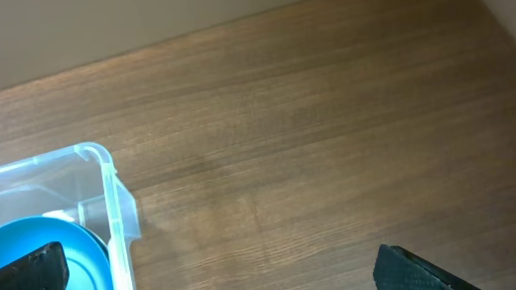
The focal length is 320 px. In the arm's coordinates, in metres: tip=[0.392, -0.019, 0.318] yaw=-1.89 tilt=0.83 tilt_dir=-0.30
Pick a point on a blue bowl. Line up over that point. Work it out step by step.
Blue bowl: pixel (25, 234)
Going straight down, the gripper lands at: (234, 271)
Error right in the picture ≈ -0.242 m
Error up in the picture ≈ 0.036 m
Picture right, in the arm's axes = (cos(yaw), sin(yaw)) = (cos(-1.89), sin(-1.89)) = (-0.314, -0.949)
Picture up, in the arm's axes = (-sin(yaw), cos(yaw)) = (0.949, -0.314)
Move = error right × picture right + error up × picture up = -0.242 × (-0.314, -0.949) + 0.036 × (0.949, -0.314) = (0.110, 0.218) m
Target = tip + move = (0.392, -0.019) + (0.110, 0.218) = (0.502, 0.199) m
Length of the move = √(0.110² + 0.218²) = 0.244 m
Lined up before the move (within 0.02 m)? 0.244 ≥ 0.02, so no
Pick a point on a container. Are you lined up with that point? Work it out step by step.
Container: pixel (63, 185)
Going straight down, the gripper lands at: (234, 271)
Error right in the picture ≈ -0.197 m
Error up in the picture ≈ 0.090 m
Picture right, in the arm's axes = (cos(yaw), sin(yaw)) = (cos(-1.89), sin(-1.89)) = (-0.314, -0.949)
Picture up, in the arm's axes = (-sin(yaw), cos(yaw)) = (0.949, -0.314)
Move = error right × picture right + error up × picture up = -0.197 × (-0.314, -0.949) + 0.090 × (0.949, -0.314) = (0.147, 0.159) m
Target = tip + move = (0.392, -0.019) + (0.147, 0.159) = (0.539, 0.140) m
Length of the move = √(0.147² + 0.159²) = 0.217 m
Lined up (within 0.02 m)? 0.217 ≥ 0.02, so no
